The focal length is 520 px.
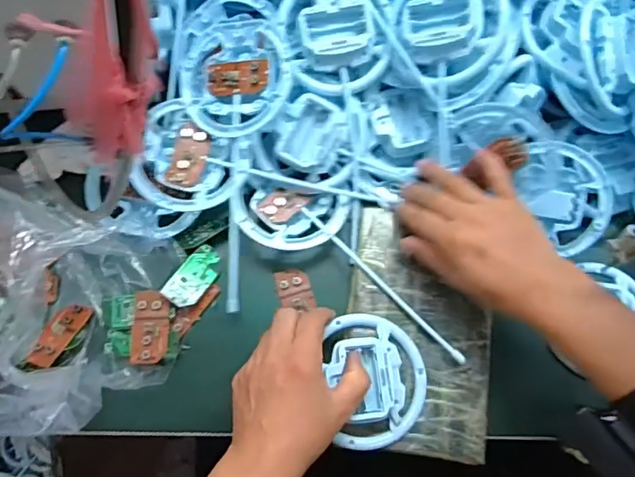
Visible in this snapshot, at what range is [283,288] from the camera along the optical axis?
46.6 cm

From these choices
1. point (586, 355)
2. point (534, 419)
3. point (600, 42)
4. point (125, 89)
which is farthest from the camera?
point (534, 419)

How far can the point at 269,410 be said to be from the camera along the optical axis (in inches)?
14.23

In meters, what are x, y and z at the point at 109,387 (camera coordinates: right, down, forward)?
(-0.171, 0.123, 0.424)

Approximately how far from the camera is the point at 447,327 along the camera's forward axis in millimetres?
447

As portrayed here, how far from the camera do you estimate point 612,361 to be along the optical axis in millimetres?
350

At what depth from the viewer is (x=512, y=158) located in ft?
1.441

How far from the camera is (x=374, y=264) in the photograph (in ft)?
1.494

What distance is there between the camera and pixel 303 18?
0.443 m

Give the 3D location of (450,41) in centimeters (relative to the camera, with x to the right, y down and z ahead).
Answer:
(11.1, -16.5, 43.0)

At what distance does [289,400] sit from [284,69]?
0.880 ft

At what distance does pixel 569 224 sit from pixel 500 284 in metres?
0.140

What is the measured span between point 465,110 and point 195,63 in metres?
0.246

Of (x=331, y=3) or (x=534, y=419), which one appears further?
(x=534, y=419)

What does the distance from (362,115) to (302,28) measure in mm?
92

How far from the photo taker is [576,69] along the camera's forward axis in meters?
0.446

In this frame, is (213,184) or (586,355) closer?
(586,355)

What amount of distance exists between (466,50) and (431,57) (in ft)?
0.097

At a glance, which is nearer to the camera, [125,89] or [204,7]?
[125,89]

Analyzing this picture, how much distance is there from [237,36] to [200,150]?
0.106 meters

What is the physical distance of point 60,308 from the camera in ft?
1.480

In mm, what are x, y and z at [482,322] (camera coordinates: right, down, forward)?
(143, 73, 448)

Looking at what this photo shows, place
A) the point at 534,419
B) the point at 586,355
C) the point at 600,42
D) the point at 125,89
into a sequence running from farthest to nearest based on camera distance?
1. the point at 534,419
2. the point at 600,42
3. the point at 586,355
4. the point at 125,89
